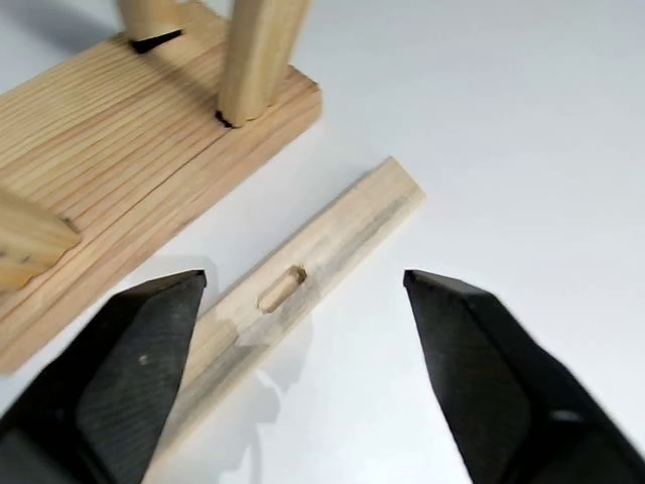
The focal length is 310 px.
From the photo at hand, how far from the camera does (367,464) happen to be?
0.147 m

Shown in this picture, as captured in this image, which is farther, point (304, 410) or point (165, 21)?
point (165, 21)

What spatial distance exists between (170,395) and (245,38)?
5.75 inches

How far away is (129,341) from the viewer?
0.062 meters

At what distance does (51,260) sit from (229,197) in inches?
3.78

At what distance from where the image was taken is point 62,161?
0.169 meters

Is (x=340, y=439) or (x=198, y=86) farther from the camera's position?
(x=198, y=86)

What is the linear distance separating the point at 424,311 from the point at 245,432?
0.370 feet

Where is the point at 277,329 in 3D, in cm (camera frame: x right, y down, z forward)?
(-1.9, 3.4, 14.8)

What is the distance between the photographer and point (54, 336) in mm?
154

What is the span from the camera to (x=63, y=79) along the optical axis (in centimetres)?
19.2

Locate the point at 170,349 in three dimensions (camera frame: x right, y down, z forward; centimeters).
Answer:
(-3.8, 2.4, 8.0)

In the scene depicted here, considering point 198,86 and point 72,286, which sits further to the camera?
point 198,86

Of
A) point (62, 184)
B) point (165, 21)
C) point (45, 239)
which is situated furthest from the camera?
point (165, 21)

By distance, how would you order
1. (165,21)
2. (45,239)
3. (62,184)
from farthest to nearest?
(165,21)
(62,184)
(45,239)

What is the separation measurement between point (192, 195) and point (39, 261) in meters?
0.076

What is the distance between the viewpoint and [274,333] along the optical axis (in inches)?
5.80

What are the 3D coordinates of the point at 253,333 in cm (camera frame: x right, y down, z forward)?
(-3.0, 3.6, 14.6)

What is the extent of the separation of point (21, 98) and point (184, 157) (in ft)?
0.369

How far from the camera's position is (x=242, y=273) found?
0.588ft

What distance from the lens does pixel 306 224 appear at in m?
0.195

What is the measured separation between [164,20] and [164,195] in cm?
12.1

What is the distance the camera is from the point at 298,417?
6.00 inches
